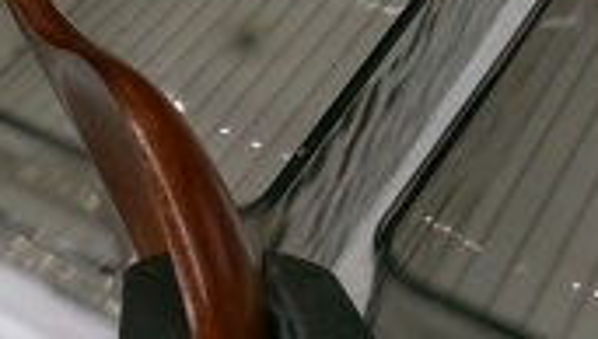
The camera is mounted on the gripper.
Ranking the wooden spoon @ <173, 169> and point <232, 186> by distance from the camera, which comes out farther?
Point <232, 186>.
Camera-to-point <103, 78> range? No need to be exact.
4 inches.
Give the depth of point <299, 19> relative to the camera. No need to be exact.
12 inches.
what depth is point <578, 78> at
No need to be exact.
11 inches.
What is the distance between the camera and point <5, 288>? No need to be exact.
9 inches.
the depth at point <386, 92>? No need to be exact.
8 inches.
